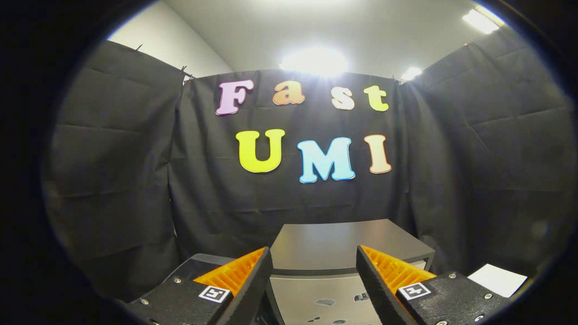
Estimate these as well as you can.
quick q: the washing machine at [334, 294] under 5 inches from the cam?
nope
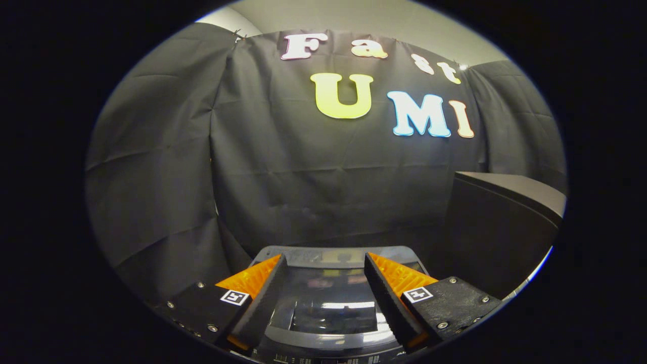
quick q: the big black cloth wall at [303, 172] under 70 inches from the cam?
yep
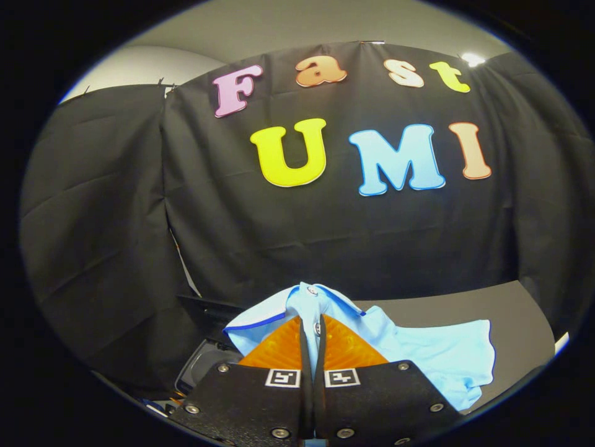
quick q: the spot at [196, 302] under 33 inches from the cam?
yep
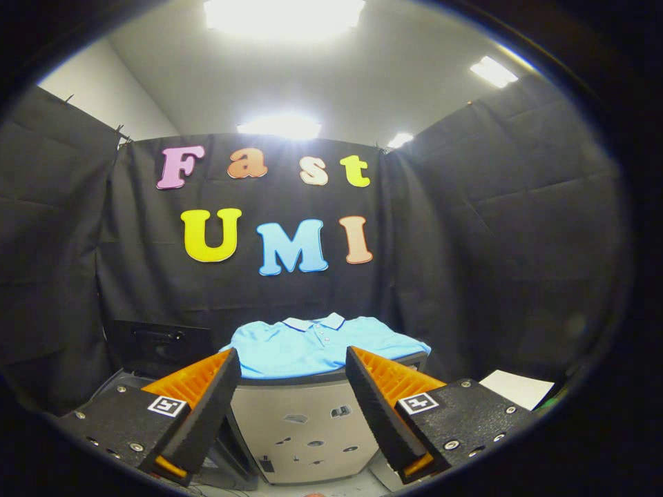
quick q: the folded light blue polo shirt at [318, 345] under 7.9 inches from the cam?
nope
